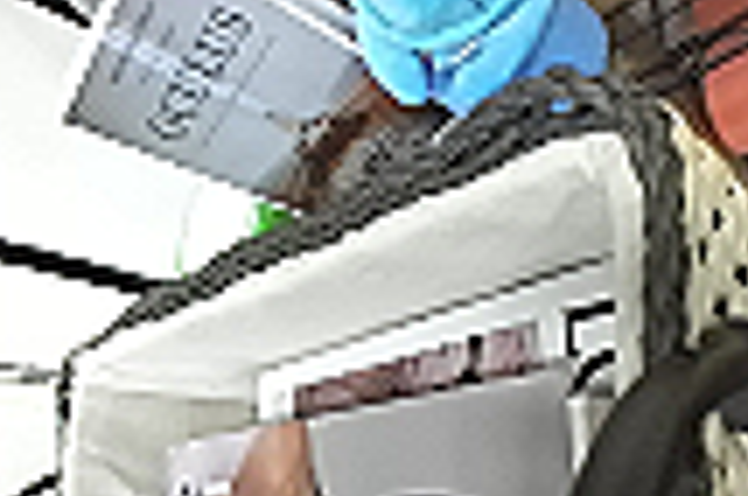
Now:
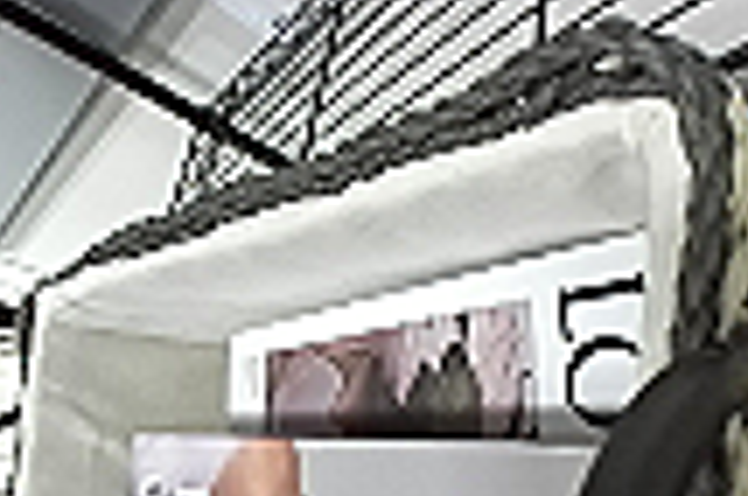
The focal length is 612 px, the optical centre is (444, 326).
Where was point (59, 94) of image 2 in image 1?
out of view
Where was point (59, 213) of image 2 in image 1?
out of view
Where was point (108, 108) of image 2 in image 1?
out of view
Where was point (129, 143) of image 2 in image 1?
out of view
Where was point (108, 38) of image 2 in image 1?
out of view
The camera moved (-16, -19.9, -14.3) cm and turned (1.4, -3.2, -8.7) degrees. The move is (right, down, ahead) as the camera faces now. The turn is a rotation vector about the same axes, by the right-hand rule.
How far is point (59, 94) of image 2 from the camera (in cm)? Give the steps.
Same point in image 1: out of view, so can't triangulate
Depth by eye ~ 80.6 cm
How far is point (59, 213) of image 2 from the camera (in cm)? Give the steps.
Same point in image 1: out of view, so can't triangulate
Depth by eye ~ 117.6 cm
